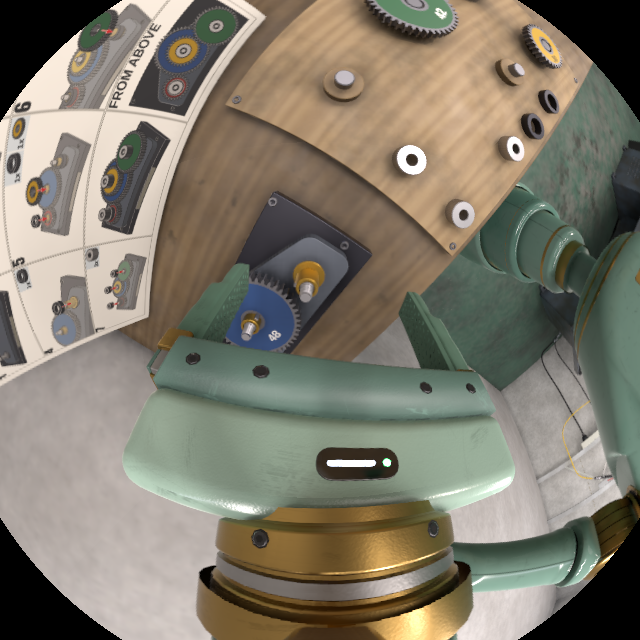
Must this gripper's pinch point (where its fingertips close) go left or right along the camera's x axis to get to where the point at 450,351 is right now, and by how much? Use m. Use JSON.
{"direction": "right", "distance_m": 0.060}

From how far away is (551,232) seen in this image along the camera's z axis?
285mm

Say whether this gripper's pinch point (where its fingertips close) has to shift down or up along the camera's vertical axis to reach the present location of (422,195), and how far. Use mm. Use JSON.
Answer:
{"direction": "up", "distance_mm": 99}

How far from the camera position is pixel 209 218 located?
0.681ft

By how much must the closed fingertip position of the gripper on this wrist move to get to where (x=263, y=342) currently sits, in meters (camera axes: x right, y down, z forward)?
(-0.068, 0.045, 0.092)

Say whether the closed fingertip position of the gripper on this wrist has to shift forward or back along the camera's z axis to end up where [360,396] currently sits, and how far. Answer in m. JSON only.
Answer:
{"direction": "back", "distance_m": 0.093}

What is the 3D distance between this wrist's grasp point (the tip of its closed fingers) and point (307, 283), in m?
0.039

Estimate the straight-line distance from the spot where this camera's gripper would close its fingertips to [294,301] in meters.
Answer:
0.072

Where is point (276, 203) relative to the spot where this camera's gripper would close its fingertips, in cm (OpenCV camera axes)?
(-4.6, -8.6, 3.5)

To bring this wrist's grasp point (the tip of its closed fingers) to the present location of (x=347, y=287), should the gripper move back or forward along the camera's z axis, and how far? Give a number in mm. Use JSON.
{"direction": "forward", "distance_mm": 107}

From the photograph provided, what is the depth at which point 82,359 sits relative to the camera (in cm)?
23.4

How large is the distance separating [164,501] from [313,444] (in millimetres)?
354

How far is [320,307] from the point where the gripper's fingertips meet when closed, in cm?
10.6

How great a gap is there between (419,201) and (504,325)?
1.793 m

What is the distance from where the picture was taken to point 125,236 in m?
0.170

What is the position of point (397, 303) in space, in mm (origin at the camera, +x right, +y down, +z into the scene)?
(96, -20, 269)

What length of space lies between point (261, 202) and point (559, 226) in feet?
1.990

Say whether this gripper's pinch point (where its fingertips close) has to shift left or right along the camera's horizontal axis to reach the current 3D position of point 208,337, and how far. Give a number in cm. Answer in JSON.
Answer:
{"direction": "left", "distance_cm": 5.3}

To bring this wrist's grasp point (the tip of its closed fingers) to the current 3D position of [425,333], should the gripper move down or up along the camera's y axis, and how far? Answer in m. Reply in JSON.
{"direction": "down", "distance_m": 0.028}

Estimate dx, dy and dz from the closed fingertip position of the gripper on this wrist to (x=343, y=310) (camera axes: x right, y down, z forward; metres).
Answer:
(0.023, 0.009, 0.126)
